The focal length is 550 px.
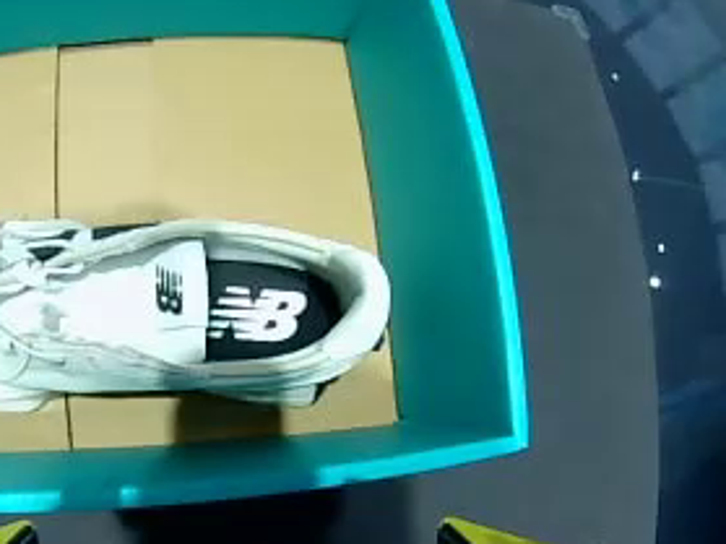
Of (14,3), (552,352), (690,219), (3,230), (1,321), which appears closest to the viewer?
(1,321)

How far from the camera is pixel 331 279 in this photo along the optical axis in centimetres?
27.8

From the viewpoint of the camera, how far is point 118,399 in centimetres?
30.0

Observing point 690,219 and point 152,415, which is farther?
point 690,219

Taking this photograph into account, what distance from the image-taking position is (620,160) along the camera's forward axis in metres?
0.497

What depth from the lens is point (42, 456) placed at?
25.2 cm

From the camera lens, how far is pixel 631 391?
1.465ft

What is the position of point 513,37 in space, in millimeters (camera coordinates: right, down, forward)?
(152, -222, 483)

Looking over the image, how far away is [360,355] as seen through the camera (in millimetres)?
248

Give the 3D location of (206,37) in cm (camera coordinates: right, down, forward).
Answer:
(-10.5, -17.4, 36.7)

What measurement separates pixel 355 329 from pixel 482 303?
65 millimetres

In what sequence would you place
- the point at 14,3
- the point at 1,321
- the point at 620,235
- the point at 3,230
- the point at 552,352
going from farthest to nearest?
the point at 620,235 > the point at 552,352 > the point at 14,3 > the point at 3,230 > the point at 1,321

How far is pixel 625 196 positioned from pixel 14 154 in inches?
20.24

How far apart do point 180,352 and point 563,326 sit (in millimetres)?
320

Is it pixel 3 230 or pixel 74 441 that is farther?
pixel 74 441

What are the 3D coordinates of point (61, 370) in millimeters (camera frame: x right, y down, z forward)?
(-132, 42, 214)

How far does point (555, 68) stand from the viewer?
49.3cm

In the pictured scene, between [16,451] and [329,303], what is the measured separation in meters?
0.209

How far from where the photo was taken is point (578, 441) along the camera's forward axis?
0.417 metres

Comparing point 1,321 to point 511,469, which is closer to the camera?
point 1,321

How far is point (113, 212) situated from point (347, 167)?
16.1 centimetres

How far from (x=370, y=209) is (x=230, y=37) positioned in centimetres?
16.2

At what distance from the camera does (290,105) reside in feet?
1.239
